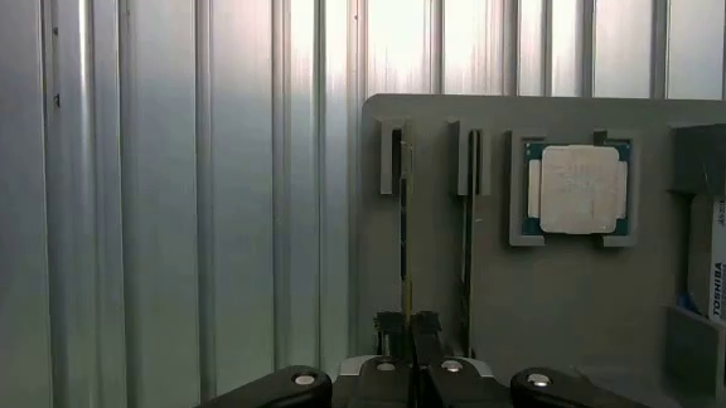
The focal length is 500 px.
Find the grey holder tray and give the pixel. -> (548,299)
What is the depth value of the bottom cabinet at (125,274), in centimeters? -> Not in frame.
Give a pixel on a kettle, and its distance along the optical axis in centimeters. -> Kettle not visible.
